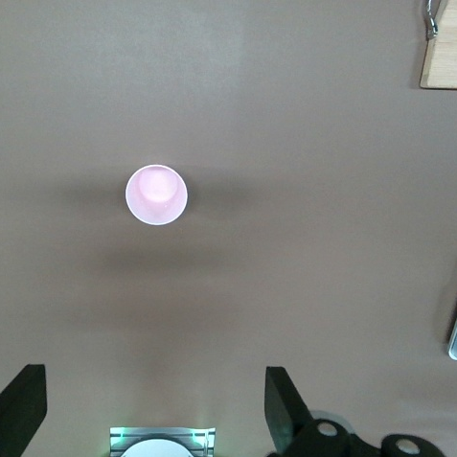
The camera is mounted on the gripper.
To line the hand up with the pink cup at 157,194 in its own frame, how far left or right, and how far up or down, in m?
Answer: 0.024 meters left and 0.087 meters up
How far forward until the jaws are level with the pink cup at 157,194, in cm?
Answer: 37.3 centimeters
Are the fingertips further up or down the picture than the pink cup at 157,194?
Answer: down
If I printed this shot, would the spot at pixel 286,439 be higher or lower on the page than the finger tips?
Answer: lower
